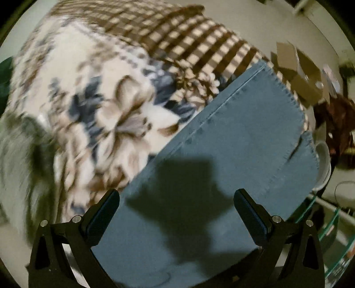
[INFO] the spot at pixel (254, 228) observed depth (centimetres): 7.6
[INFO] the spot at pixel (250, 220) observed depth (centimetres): 8.2
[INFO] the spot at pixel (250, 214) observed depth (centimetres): 8.4
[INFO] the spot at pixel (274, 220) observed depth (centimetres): 6.7
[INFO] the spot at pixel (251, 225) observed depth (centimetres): 8.1
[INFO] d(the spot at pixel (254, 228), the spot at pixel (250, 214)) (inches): 0.5
